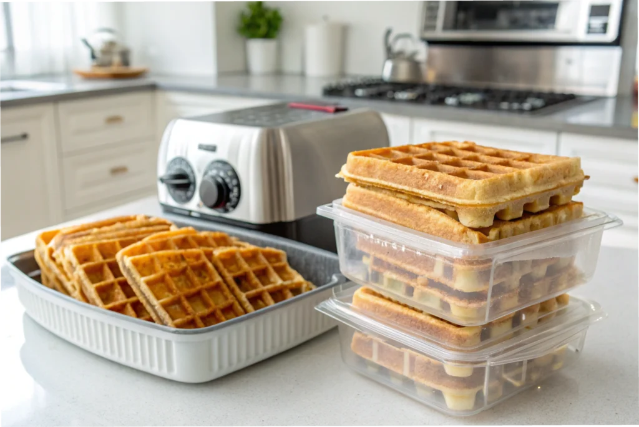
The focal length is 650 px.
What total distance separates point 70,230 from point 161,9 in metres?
2.97

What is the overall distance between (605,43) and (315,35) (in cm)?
144

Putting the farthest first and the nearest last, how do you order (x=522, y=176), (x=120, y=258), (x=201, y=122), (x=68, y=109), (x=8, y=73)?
(x=8, y=73) → (x=68, y=109) → (x=201, y=122) → (x=120, y=258) → (x=522, y=176)

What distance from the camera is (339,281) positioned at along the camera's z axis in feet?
2.74

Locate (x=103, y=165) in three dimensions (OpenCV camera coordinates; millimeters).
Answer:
(-973, -218, 2918)

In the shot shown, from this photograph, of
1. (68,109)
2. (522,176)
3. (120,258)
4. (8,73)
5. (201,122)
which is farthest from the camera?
(8,73)

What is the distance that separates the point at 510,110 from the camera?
223 centimetres

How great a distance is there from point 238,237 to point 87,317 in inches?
13.1

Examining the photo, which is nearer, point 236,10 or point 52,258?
point 52,258

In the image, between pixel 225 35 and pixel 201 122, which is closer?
pixel 201 122

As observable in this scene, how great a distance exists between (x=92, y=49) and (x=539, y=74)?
2185 mm

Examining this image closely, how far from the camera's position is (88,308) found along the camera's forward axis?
0.75 meters

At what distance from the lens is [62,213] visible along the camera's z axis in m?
2.78

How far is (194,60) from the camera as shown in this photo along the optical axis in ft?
11.7

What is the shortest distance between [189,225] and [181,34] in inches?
109

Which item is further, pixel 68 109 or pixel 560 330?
pixel 68 109

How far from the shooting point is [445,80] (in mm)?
3082

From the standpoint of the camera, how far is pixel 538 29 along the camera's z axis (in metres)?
2.75

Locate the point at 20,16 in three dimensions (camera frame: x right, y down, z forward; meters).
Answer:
(-1.49, -0.98, 3.22)

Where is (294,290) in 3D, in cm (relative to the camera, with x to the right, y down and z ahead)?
(-4, 11, 91)

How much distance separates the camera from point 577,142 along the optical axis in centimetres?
209

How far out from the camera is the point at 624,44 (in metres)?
2.69

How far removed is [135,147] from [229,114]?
1974 mm
